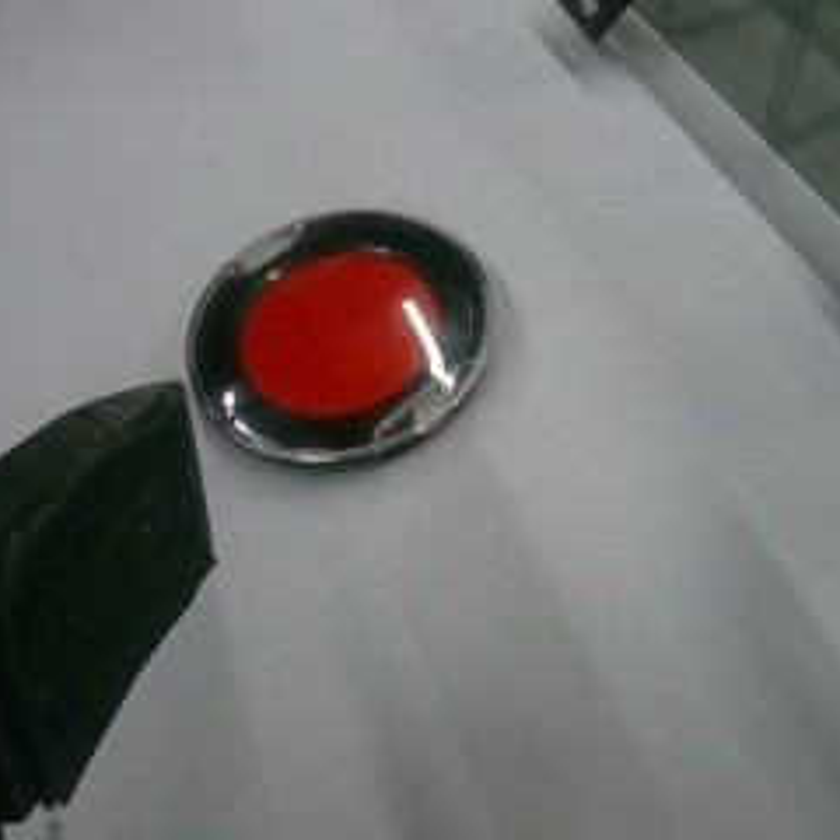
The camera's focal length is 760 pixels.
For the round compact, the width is 5.9 centimetres.
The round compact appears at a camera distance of 15.6 centimetres.
